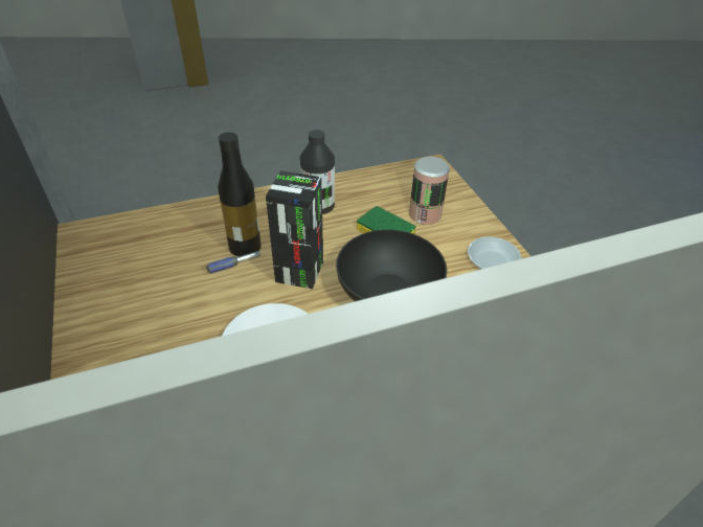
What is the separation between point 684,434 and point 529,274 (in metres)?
0.416

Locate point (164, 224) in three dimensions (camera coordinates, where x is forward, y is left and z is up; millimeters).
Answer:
(1051, 364, 77)

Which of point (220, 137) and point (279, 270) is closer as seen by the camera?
point (220, 137)

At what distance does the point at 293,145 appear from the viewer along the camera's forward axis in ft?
8.308

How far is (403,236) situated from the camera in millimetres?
958

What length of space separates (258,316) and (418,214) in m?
0.380

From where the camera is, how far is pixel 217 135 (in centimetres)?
258.5

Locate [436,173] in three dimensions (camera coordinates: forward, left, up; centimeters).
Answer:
(98.3, -15.7, 16.7)

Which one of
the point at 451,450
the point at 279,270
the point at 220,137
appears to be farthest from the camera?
the point at 279,270

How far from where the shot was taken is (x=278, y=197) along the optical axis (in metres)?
0.810

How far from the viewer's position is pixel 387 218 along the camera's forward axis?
1040mm

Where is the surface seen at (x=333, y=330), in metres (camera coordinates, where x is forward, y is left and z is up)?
(0.239, 0.008, -0.030)

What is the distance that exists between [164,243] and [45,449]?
83.7 cm

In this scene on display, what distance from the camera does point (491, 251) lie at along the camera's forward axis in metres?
1.006

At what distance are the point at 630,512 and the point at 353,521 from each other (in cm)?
53.0

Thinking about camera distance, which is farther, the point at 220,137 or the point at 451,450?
the point at 220,137

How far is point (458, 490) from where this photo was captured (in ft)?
1.369

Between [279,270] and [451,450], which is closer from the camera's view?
[451,450]

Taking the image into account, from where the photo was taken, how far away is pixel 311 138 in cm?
98.7

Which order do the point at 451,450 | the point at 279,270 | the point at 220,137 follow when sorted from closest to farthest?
the point at 451,450, the point at 220,137, the point at 279,270

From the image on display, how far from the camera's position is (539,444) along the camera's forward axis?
0.413 metres

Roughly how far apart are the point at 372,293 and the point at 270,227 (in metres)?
0.209

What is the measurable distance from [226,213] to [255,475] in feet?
2.254
